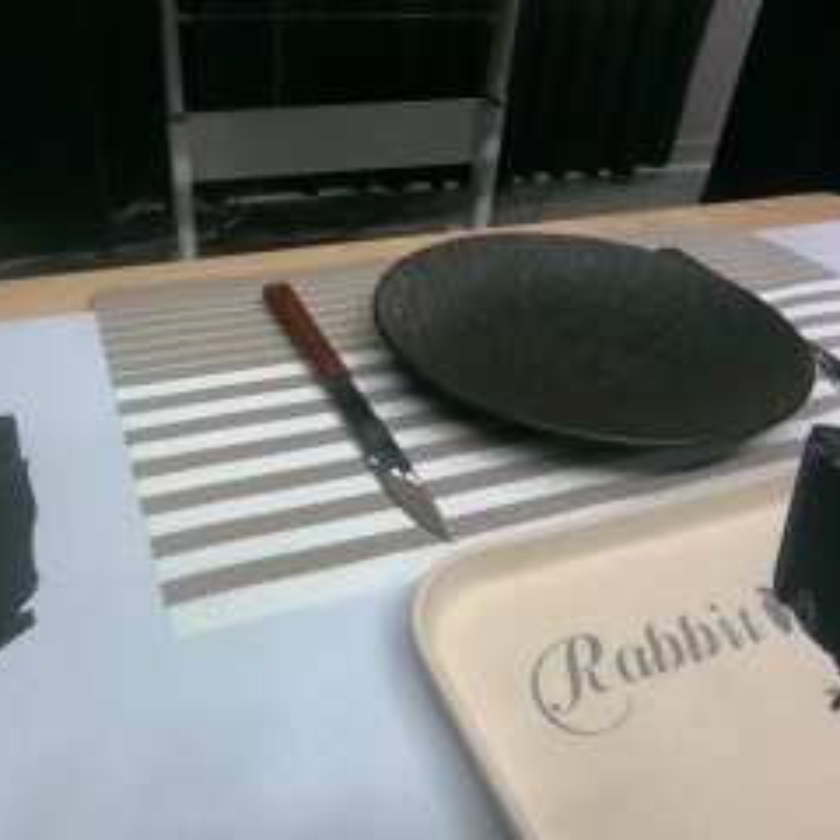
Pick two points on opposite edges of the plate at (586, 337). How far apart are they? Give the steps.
Physical size: about 20.1 cm
Opposite edges: (377, 304), (812, 376)
Apparent size = sqrt((812 - 377)^2 + (376 - 304)^2) = 441 px
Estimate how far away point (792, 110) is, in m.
1.346
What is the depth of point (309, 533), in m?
0.279
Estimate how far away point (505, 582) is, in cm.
25.9
